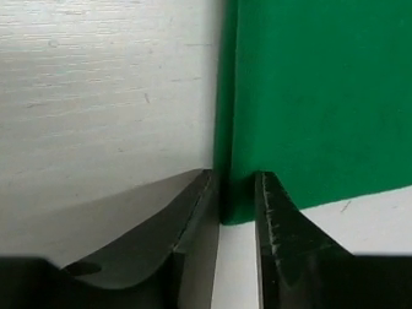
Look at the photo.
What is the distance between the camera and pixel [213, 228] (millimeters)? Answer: 135 millimeters.
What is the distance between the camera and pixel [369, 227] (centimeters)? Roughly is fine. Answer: It's 20 centimeters away.
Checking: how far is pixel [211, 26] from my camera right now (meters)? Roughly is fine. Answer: Somewhere near 0.14 meters.
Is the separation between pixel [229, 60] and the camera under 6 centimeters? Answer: Nope.
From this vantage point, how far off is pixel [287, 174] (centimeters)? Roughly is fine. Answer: Pixel [287, 174] sits about 16 centimeters away.
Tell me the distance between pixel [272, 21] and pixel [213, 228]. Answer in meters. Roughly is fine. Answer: I'd say 0.06 meters.
